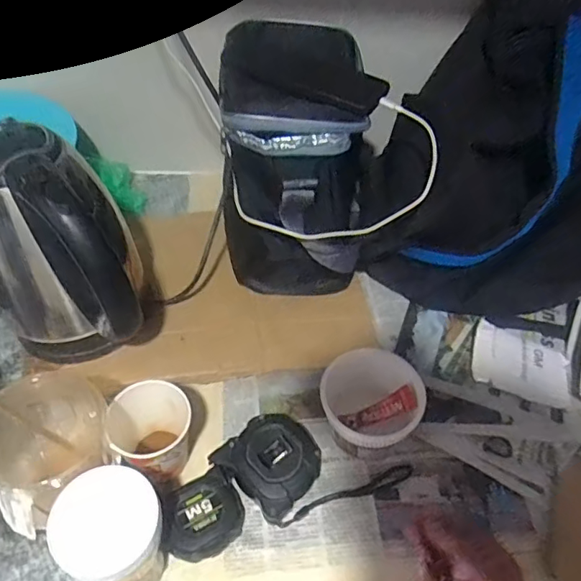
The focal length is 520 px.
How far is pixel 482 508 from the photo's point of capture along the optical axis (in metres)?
0.49

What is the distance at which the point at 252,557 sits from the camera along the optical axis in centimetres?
46.6

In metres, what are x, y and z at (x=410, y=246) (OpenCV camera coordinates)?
(0.146, -0.053, 0.639)

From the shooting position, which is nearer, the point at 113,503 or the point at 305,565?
the point at 113,503

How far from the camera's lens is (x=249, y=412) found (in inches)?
21.72

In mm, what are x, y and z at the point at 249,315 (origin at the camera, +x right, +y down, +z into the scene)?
(-47, 29, 610)

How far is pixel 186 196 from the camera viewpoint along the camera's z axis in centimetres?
78.4

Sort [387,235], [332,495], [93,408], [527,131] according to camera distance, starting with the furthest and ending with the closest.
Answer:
[387,235], [527,131], [332,495], [93,408]

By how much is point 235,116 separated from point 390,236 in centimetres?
25.8

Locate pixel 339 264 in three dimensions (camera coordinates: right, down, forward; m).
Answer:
(0.053, -0.028, 0.568)

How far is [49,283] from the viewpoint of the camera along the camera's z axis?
0.50 m

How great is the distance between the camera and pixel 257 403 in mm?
557

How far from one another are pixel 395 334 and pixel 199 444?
0.25 m

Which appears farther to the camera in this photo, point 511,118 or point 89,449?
point 511,118

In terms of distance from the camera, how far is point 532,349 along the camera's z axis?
60.3 centimetres

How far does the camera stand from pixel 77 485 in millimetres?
395

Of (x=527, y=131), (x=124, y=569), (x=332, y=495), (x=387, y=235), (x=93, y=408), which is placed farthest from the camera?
(x=387, y=235)

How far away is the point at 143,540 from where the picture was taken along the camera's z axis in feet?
1.28

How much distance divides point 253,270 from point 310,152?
0.625 feet

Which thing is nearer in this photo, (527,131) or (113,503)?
(113,503)

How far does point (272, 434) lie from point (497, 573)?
0.21 metres

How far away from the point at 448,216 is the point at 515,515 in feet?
1.06

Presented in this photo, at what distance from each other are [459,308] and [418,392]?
187 mm
